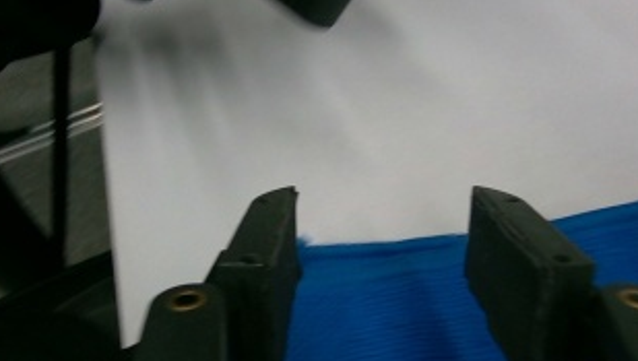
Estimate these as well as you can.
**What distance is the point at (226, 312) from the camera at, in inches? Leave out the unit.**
2.6

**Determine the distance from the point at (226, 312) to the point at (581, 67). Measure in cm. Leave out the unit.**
21.3

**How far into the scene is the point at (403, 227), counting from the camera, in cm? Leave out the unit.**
17.6

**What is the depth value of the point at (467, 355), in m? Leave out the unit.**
0.143

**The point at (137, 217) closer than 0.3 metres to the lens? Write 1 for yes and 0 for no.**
1

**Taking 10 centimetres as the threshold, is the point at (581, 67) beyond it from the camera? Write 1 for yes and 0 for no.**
1

